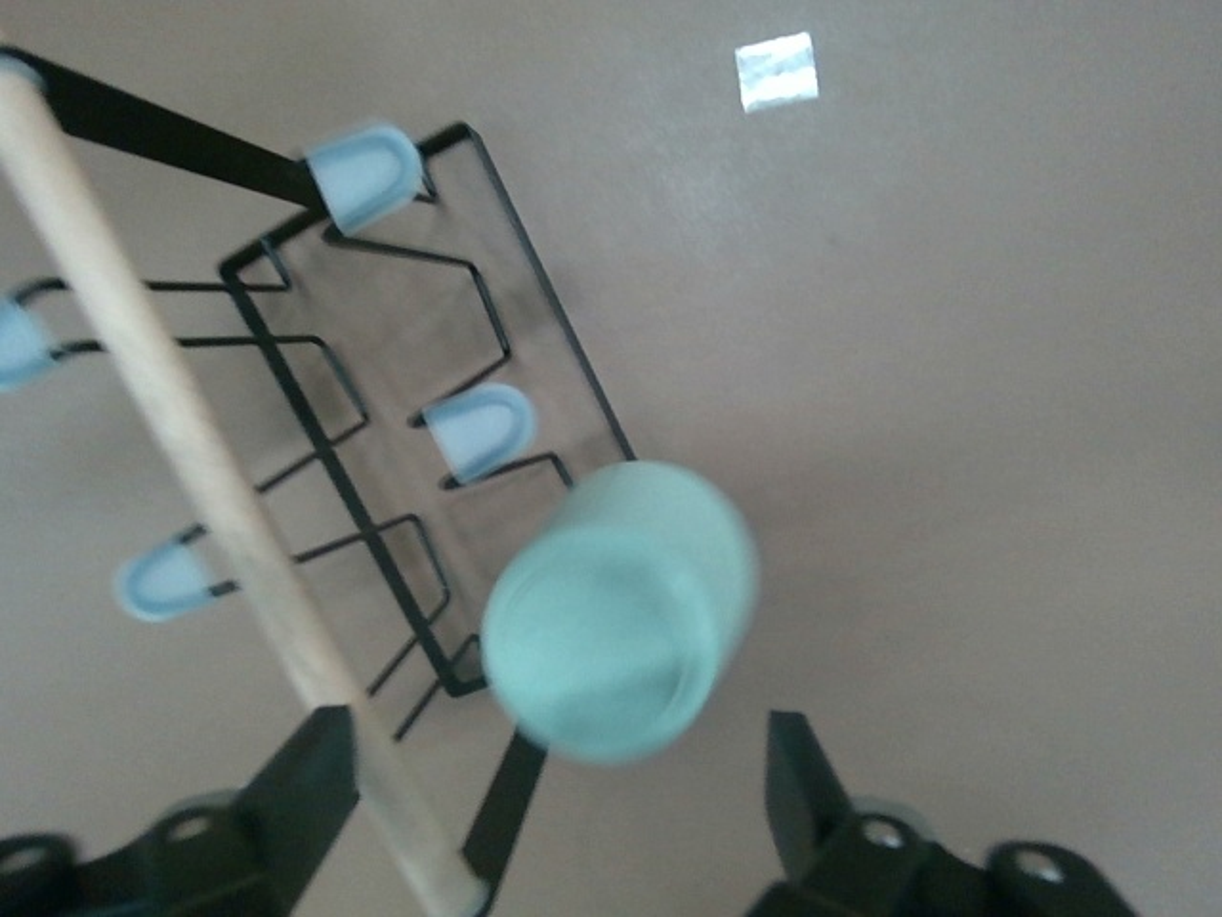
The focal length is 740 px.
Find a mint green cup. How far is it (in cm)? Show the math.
Position in the image: (615, 612)
Edges: (535, 538), (713, 691)
Apparent size = sqrt((713 - 535)**2 + (691 - 538)**2) = 235 px
Actual size ~ 5.9 cm
Distance from the camera = focal length * actual size / apparent size = 740 * 5.9 / 235 = 18.6 cm
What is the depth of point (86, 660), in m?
0.386
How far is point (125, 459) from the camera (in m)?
0.361
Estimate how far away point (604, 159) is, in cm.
31.0
